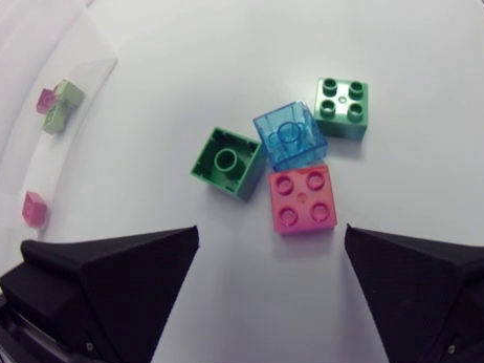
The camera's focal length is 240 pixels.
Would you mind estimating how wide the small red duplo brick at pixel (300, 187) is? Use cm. 3.1 centimeters
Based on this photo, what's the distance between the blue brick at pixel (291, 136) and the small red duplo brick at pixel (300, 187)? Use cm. 2.9 centimeters
